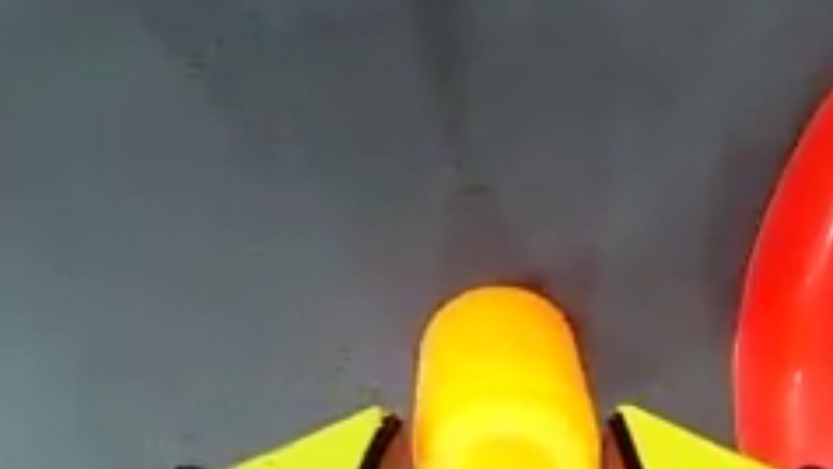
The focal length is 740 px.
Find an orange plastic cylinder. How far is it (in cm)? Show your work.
Position in the image: (498, 404)
Edge pixels: (414, 418), (596, 418)
Size in pixels = 596 - 414 = 182 px
Physical size ~ 2.6 cm
Depth = focal length * physical size / size in pixels = 740 * 2.6 / 182 = 10.6 cm
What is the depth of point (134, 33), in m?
0.141
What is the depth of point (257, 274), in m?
0.146
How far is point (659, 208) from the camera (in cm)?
15.0
